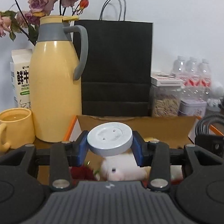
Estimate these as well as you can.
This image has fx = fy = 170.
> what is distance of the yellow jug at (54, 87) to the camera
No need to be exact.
About 0.37m.
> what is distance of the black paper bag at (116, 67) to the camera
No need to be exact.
About 0.53m.
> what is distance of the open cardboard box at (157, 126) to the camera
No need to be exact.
About 0.42m.
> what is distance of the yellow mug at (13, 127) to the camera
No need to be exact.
About 0.34m.
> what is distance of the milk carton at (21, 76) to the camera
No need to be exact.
About 0.43m.
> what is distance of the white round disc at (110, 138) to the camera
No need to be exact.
About 0.13m.
